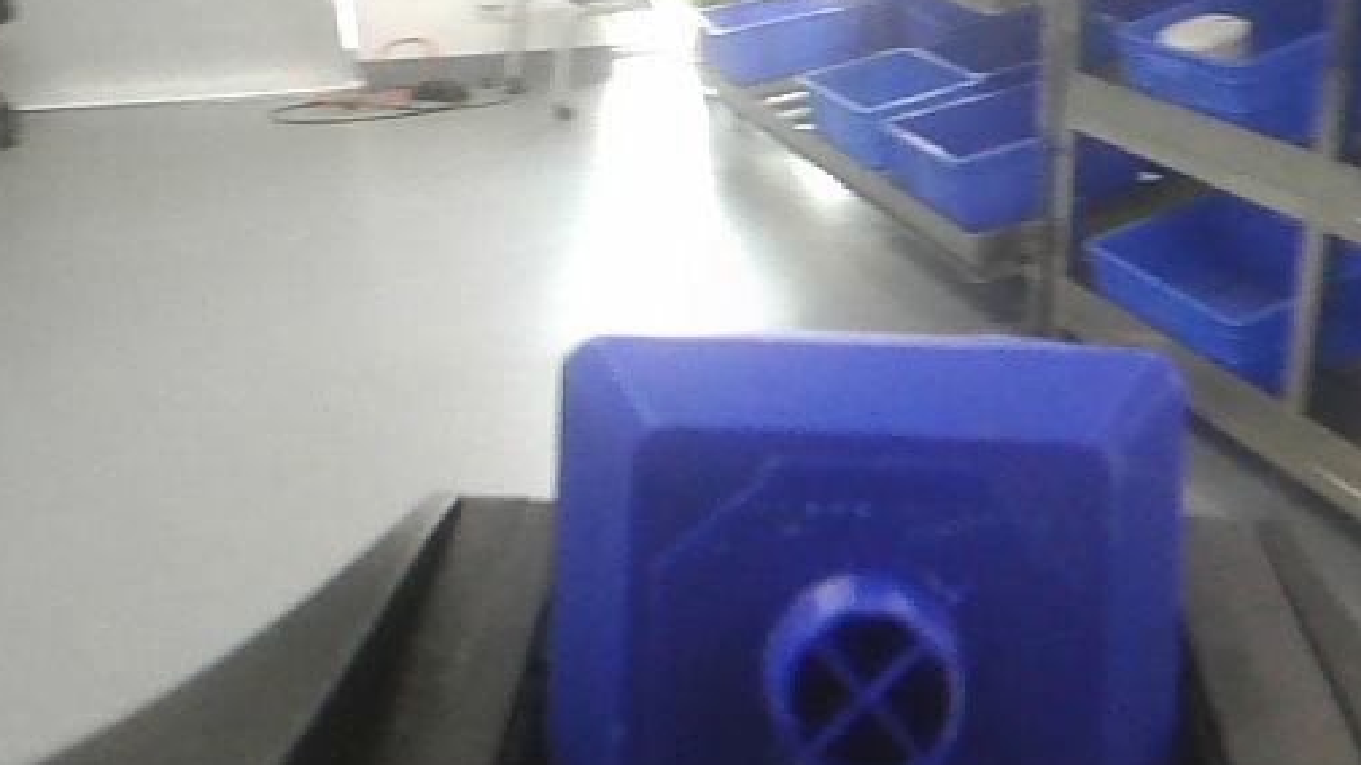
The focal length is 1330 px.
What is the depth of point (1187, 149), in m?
2.025
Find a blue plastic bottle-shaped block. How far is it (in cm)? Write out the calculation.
Position in the image: (863, 690)
Edges: (550, 642), (1178, 663)
Span in the image = √((1178 − 550)² + (663 − 642)²) = 628 px
True span ≈ 4.3 cm
Distance from the camera = focal length × true span ÷ span in the image = 1330 × 4.3 ÷ 628 = 9.1 cm
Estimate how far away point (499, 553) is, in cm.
10.2
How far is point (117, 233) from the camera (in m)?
3.230
